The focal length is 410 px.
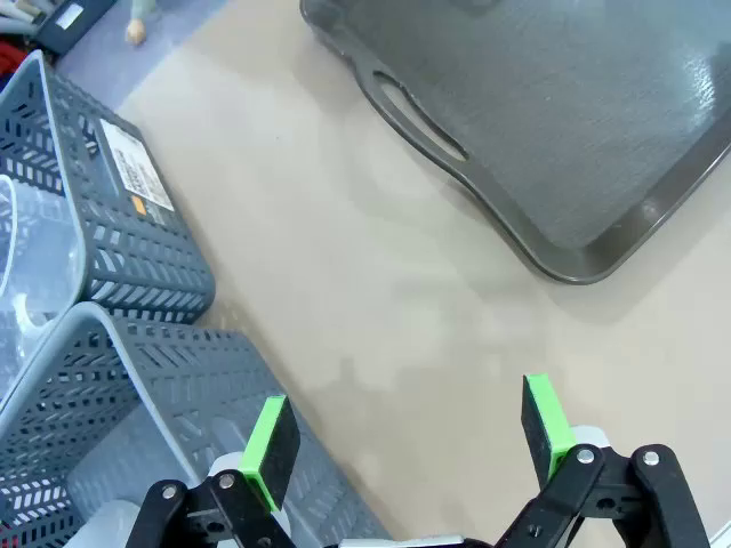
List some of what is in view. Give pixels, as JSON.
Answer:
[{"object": "grey mesh baskets", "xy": [125, 268]}]

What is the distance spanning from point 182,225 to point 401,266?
16.1cm

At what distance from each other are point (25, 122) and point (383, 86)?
293 millimetres

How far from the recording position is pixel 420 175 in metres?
0.25

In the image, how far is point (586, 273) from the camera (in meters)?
0.20

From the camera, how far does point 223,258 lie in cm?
28.1

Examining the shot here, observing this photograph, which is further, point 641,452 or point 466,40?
point 466,40

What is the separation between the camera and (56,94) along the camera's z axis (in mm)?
196

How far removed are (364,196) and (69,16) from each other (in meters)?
2.61

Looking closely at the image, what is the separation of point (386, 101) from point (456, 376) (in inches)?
6.54

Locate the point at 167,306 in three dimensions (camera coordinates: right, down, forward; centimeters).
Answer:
(-12.1, 1.6, 23.0)

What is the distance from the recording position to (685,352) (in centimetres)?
20.2

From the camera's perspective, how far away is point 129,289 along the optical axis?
7.45 inches

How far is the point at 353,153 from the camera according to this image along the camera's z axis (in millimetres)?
265

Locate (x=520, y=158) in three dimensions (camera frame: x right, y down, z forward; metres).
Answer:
(0.093, -0.075, 0.235)

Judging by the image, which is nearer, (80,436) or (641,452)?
(641,452)

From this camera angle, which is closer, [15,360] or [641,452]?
[641,452]

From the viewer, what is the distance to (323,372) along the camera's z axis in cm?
25.6
